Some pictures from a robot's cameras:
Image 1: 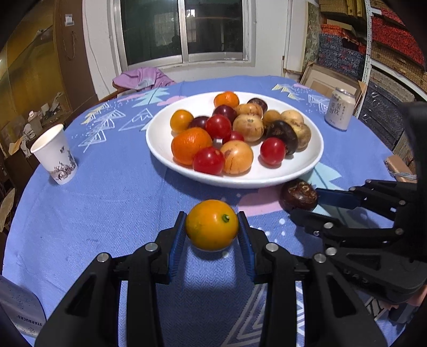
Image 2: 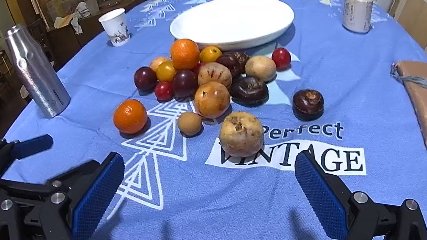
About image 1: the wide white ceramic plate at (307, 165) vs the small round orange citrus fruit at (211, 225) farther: The wide white ceramic plate
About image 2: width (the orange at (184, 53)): 4.1 cm
